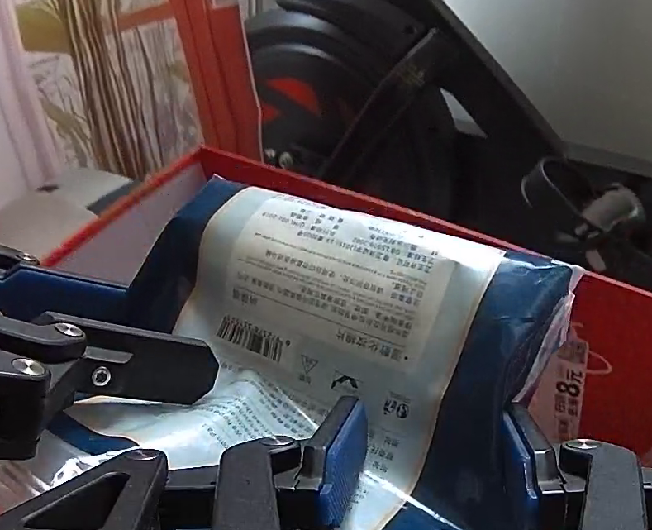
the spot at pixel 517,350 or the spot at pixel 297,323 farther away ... The spot at pixel 297,323
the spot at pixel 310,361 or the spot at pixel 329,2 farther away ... The spot at pixel 329,2
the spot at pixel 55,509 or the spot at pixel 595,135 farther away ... The spot at pixel 595,135
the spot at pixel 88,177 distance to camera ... 607 millimetres
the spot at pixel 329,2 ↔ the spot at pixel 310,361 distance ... 721 millimetres
